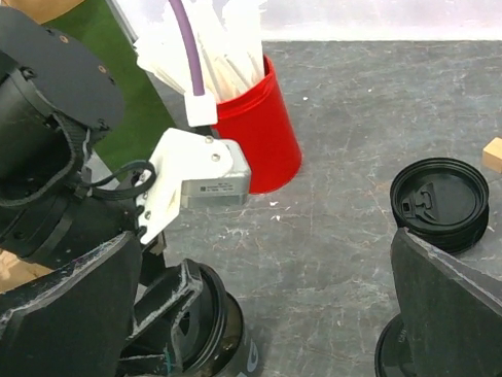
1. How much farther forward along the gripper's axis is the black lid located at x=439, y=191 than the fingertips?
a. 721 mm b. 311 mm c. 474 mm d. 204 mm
d.
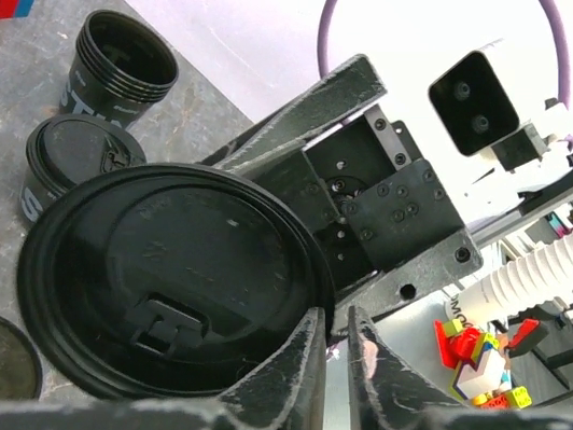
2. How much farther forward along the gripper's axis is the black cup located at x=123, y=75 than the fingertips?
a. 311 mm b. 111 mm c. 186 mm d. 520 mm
a.
